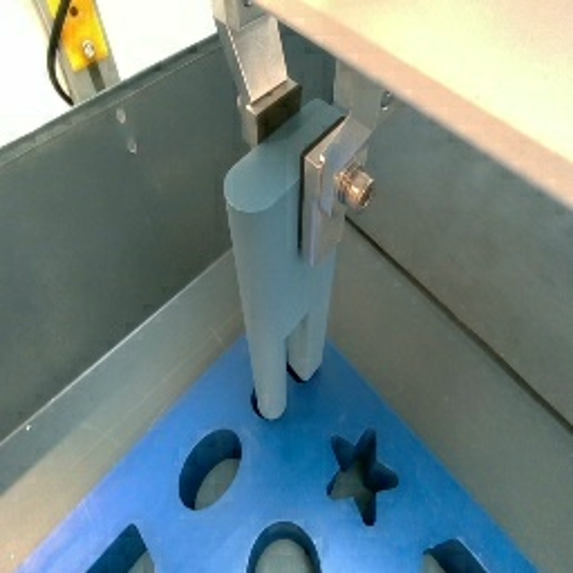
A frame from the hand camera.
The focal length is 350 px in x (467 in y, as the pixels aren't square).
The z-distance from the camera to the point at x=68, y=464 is 277 millimeters.
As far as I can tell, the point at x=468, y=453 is 277 millimeters from the camera.
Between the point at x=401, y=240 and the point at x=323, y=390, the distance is 170 millimeters.
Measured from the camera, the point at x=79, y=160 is 259 millimeters away.
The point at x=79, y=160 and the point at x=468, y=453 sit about 347 millimeters from each other.
